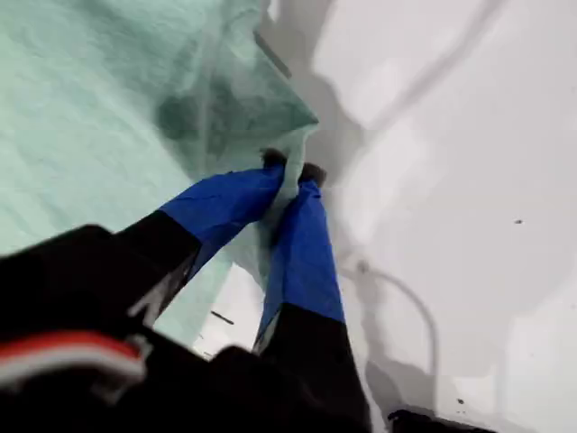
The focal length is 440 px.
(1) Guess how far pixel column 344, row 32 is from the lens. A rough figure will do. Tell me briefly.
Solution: Roughly 7 inches from the viewpoint.
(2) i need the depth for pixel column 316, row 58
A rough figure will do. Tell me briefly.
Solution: Close to 8 inches.
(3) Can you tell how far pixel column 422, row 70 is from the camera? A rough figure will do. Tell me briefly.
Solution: Depth: 7 inches.
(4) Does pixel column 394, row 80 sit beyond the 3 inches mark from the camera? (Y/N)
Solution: Y.
